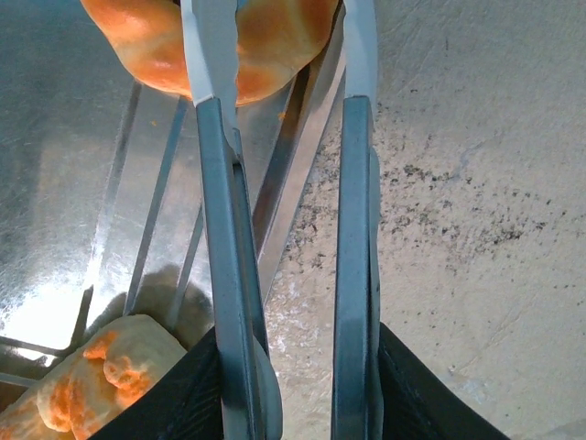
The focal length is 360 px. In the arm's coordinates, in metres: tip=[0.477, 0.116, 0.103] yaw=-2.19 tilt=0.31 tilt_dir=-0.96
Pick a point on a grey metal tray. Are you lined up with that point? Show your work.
Grey metal tray: at (88, 147)
Spot straight below the gripper: (280, 247)
Offset right in the picture ≈ -0.090 m
Offset up in the picture ≈ 0.052 m
Picture right, in the arm's axes = (cos(yaw), sin(yaw)) = (cos(-2.19), sin(-2.19)) = (-0.580, -0.814)
Picture up, in the arm's axes = (-sin(yaw), cos(yaw)) = (0.814, -0.580)
Move = offset right · picture right + offset up · picture up = -0.090 · (-0.580, -0.814) + 0.052 · (0.814, -0.580) = (0.095, 0.043) m
New position = tip + move = (0.477, 0.116) + (0.095, 0.043) = (0.572, 0.159) m
Distance to move = √(0.095² + 0.043²) = 0.104 m
Lined up (within 0.02 m)? 0.104 ≥ 0.02, so no
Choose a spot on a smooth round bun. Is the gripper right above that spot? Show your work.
Smooth round bun: at (284, 34)
Spot straight below the gripper: (280, 247)
Offset right in the picture ≈ 0.002 m
Offset up in the picture ≈ 0.094 m
Picture right, in the arm's axes = (cos(yaw), sin(yaw)) = (cos(-2.19), sin(-2.19)) = (-0.580, -0.814)
Picture up, in the arm's axes = (-sin(yaw), cos(yaw)) = (0.814, -0.580)
Move = offset right · picture right + offset up · picture up = 0.002 · (-0.580, -0.814) + 0.094 · (0.814, -0.580) = (0.075, -0.056) m
New position = tip + move = (0.477, 0.116) + (0.075, -0.056) = (0.552, 0.060) m
Distance to move = √(0.075² + (-0.056)²) = 0.094 m
Lined up (within 0.02 m)? 0.094 ≥ 0.02, so no
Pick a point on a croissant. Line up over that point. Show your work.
Croissant: at (101, 379)
Spot straight below the gripper: (280, 247)
Offset right in the picture ≈ -0.083 m
Offset up in the picture ≈ -0.049 m
Picture right, in the arm's axes = (cos(yaw), sin(yaw)) = (cos(-2.19), sin(-2.19)) = (-0.580, -0.814)
Picture up, in the arm's axes = (-sin(yaw), cos(yaw)) = (0.814, -0.580)
Move = offset right · picture right + offset up · picture up = -0.083 · (-0.580, -0.814) + (-0.049) · (0.814, -0.580) = (0.008, 0.096) m
New position = tip + move = (0.477, 0.116) + (0.008, 0.096) = (0.485, 0.212) m
Distance to move = √(0.008² + 0.096²) = 0.096 m
Lined up before moving (within 0.02 m)? 0.096 ≥ 0.02, so no
